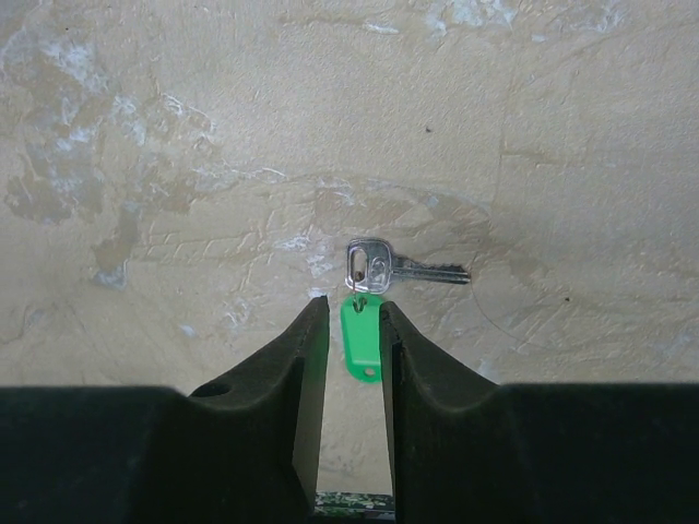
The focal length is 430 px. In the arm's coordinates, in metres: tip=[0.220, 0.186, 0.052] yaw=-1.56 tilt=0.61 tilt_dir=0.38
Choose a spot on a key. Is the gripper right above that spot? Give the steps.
Key: at (375, 266)
Spot straight below the gripper: (376, 274)
Gap right in the image ~ -0.001 m
Gap up in the image ~ 0.003 m
Image right, in the arm's axes = (cos(yaw), sin(yaw)) = (cos(-1.56), sin(-1.56)) = (0.011, -1.000)
Image up, in the arm's axes = (-sin(yaw), cos(yaw)) = (1.000, 0.011)
Move = gap right * image right + gap up * image up = -0.001 * (0.011, -1.000) + 0.003 * (1.000, 0.011) = (0.003, 0.001) m
Target = tip + move = (0.220, 0.186) + (0.003, 0.001) = (0.223, 0.187) m
Length of the move = sqrt(0.003**2 + 0.001**2) = 0.003 m
Lined up (within 0.02 m)? 0.003 < 0.02, so yes
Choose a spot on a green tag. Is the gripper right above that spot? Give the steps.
Green tag: at (360, 326)
Spot straight below the gripper: (376, 274)
Gap right in the image ~ -0.007 m
Gap up in the image ~ -0.025 m
Image right, in the arm's axes = (cos(yaw), sin(yaw)) = (cos(-1.56), sin(-1.56)) = (0.011, -1.000)
Image up, in the arm's axes = (-sin(yaw), cos(yaw)) = (1.000, 0.011)
Move = gap right * image right + gap up * image up = -0.007 * (0.011, -1.000) + (-0.025) * (1.000, 0.011) = (-0.025, 0.007) m
Target = tip + move = (0.220, 0.186) + (-0.025, 0.007) = (0.195, 0.193) m
Length of the move = sqrt((-0.025)**2 + 0.007**2) = 0.026 m
Lined up (within 0.02 m)? 0.026 >= 0.02, so no
